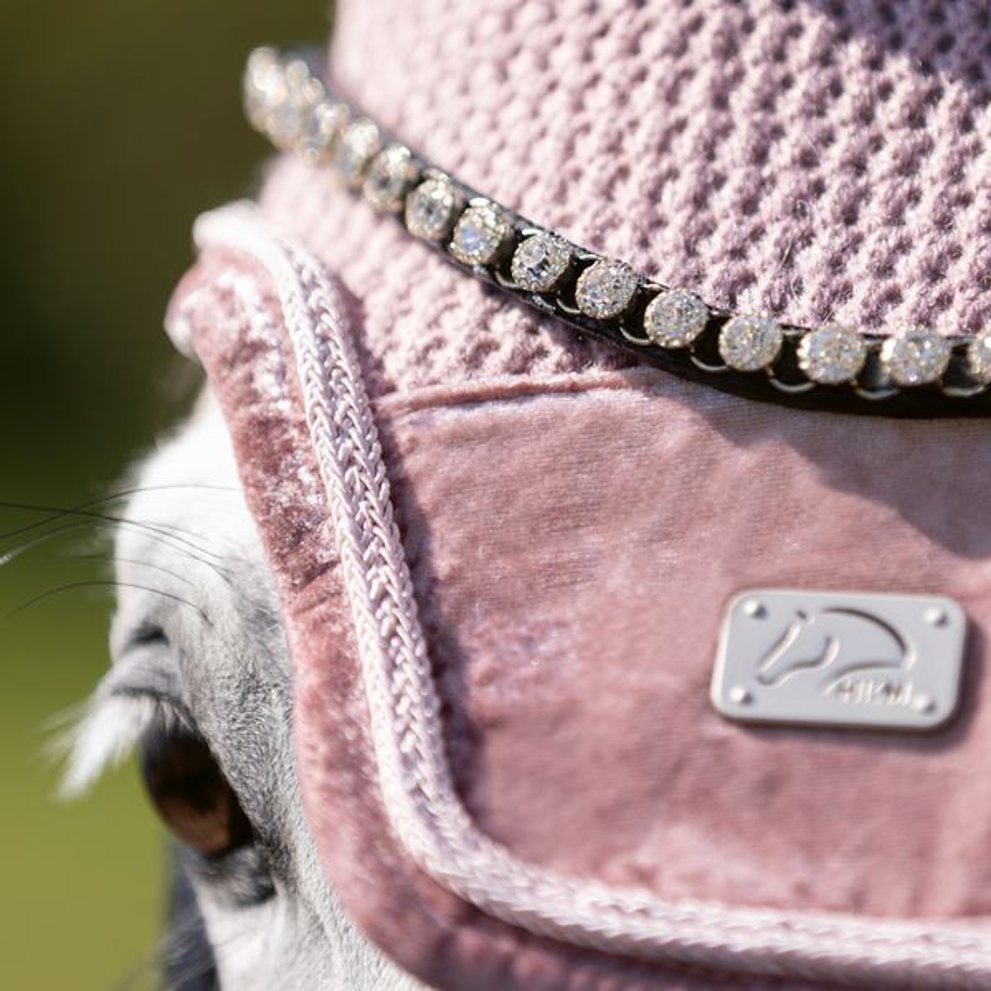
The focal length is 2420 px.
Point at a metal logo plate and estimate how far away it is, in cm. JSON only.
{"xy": [841, 658], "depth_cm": 44.2}
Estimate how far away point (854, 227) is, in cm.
46.5
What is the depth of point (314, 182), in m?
0.531
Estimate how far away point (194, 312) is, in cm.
49.8
